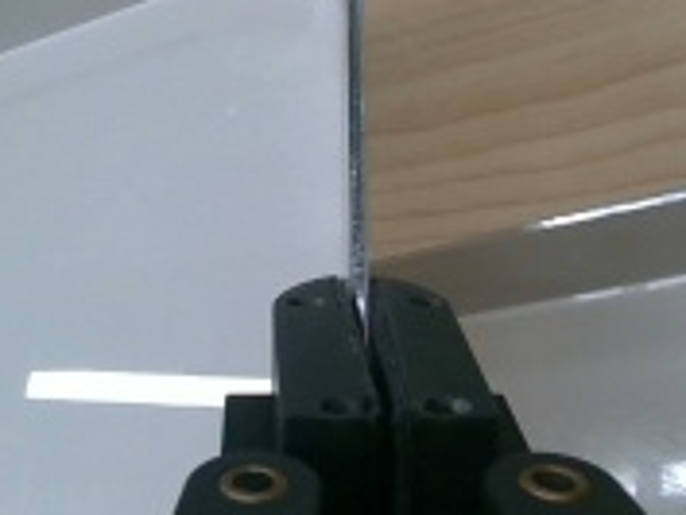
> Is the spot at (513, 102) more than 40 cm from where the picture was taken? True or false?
false
